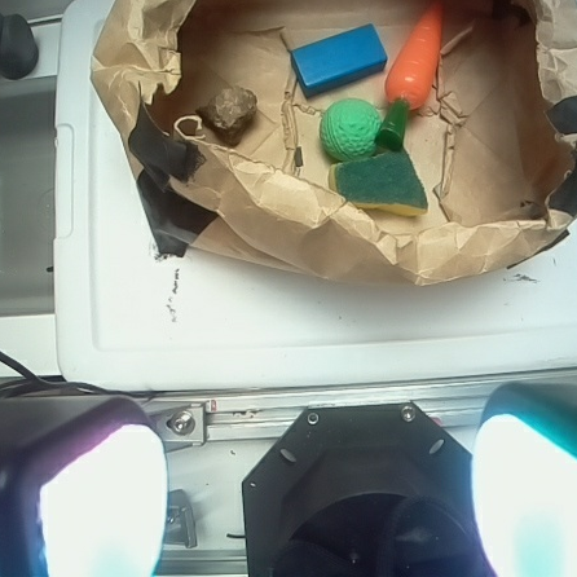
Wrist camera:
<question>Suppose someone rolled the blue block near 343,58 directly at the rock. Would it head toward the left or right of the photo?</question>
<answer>left</answer>
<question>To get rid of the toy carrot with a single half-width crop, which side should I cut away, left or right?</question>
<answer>right</answer>
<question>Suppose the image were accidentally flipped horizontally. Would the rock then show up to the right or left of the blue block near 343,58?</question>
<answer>right</answer>
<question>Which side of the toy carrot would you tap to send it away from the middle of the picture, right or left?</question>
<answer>left</answer>
